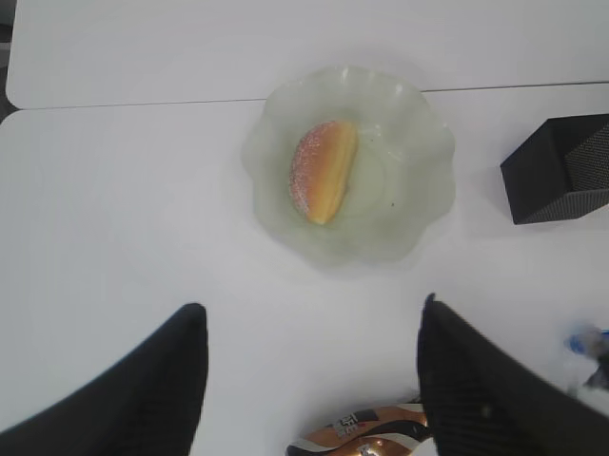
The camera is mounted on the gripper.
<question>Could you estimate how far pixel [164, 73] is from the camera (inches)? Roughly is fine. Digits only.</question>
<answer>22</answer>
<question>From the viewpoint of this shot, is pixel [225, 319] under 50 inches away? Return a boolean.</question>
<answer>True</answer>
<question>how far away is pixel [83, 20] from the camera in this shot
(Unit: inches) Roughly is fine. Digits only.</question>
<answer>23</answer>
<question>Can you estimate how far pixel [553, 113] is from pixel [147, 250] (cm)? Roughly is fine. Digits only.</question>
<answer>49</answer>
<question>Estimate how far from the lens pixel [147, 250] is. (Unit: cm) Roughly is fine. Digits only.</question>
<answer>51</answer>
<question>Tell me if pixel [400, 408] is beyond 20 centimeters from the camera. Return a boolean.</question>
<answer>True</answer>
